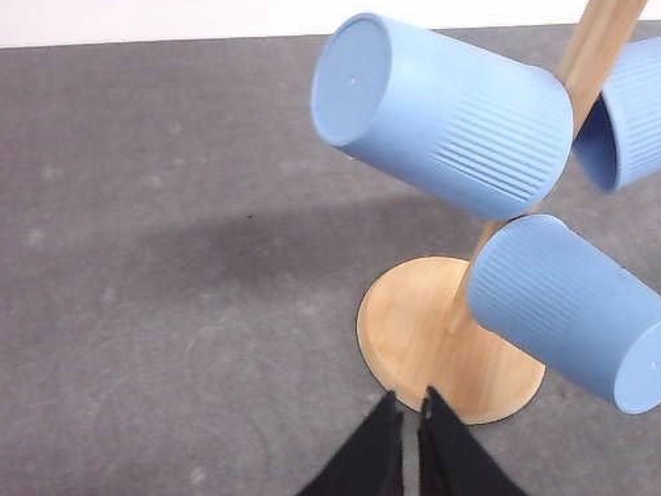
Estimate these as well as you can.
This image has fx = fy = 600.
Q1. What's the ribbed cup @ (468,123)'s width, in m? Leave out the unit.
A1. 0.066

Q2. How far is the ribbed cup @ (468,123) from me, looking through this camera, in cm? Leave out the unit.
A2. 26.1

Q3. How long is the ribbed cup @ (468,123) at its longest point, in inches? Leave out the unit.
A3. 5.0

